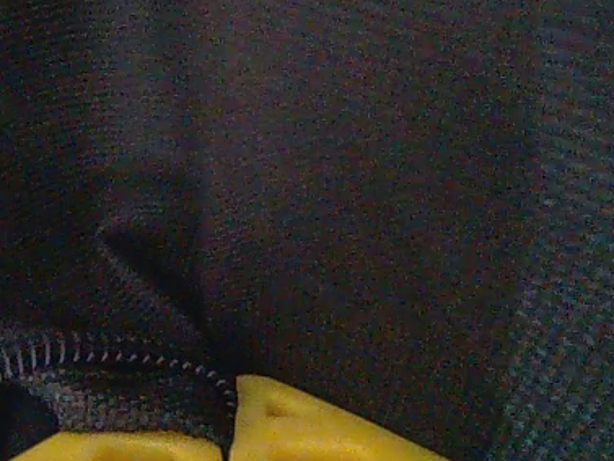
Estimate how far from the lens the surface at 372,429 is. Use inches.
around 3.1 inches

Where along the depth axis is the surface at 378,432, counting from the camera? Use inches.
around 3.0 inches

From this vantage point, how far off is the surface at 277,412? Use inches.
around 3.2 inches

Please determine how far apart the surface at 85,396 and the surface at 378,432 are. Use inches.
around 1.4 inches

